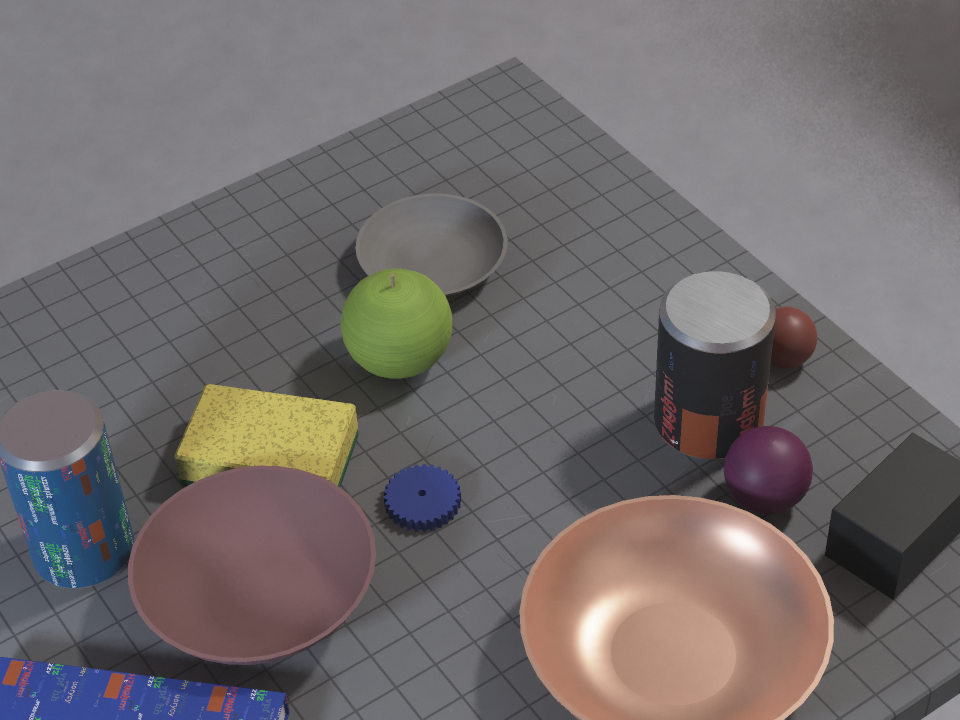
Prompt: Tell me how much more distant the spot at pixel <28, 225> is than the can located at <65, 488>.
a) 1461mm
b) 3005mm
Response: a

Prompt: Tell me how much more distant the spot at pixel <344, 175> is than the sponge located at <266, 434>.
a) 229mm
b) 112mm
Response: a

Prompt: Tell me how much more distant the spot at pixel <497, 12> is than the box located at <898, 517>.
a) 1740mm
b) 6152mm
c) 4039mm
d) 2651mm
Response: a

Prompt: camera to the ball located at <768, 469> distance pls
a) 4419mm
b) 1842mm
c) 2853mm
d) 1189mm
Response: d

